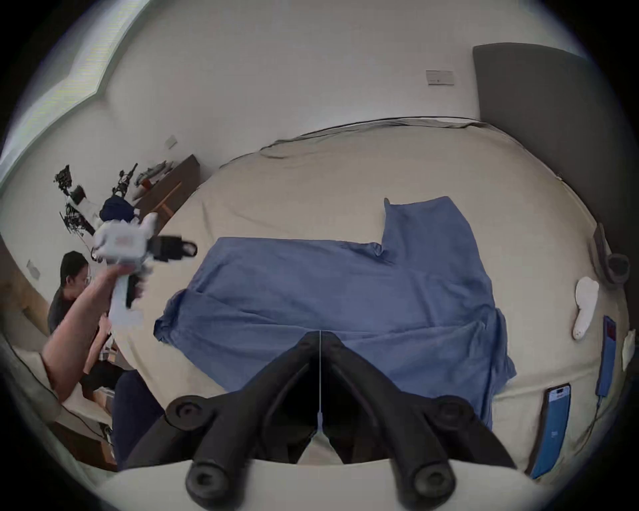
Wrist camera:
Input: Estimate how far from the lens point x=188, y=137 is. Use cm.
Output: 117.6 cm
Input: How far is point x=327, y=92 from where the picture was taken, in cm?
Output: 84.4 cm
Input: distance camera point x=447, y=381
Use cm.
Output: 16.2 cm
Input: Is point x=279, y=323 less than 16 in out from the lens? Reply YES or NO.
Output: YES
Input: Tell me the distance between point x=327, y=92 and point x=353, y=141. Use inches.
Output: 19.0 in
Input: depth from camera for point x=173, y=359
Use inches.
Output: 11.5 in
